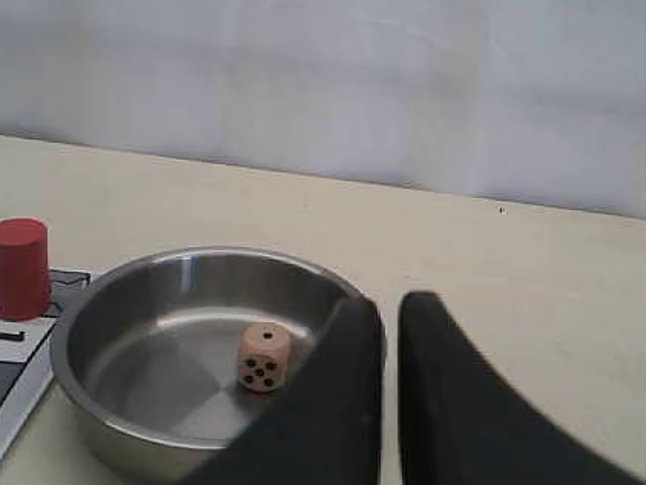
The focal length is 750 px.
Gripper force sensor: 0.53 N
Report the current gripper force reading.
The gripper force sensor reads 0.53 N.
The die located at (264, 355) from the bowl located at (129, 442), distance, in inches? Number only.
3.9
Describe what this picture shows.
A wooden die sits in a shiny metal bowl on a pale tabletop, with a red cylinder on a black and white surface to the left and dark gripper fingers in the foreground.
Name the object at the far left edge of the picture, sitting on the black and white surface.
A red cylinder
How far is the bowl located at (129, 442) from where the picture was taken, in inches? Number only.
14.0
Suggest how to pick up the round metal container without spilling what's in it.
Grip it firmly by the rim and keep it level as you lift.
